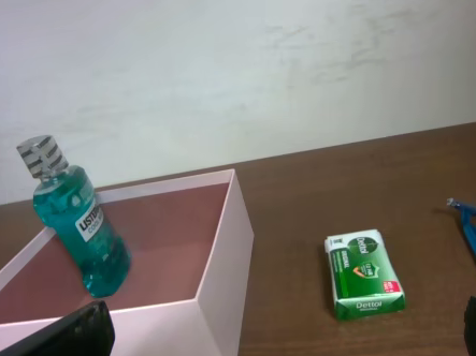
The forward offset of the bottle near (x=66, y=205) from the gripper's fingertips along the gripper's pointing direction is 21.9 centimeters.
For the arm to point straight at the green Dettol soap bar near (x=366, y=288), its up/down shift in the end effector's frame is 12.2 centimeters down.
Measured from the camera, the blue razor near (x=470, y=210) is 37.5 centimeters away.
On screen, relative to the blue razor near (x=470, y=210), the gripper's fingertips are lower.
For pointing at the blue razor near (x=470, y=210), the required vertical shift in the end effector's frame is down.
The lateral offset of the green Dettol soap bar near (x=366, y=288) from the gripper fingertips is 7.1 centimeters right.
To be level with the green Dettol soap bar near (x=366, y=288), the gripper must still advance 15.7 centimeters.
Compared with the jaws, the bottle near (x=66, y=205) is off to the left.
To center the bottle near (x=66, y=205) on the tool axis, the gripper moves 20.3 centimeters left and 7.7 centimeters down.
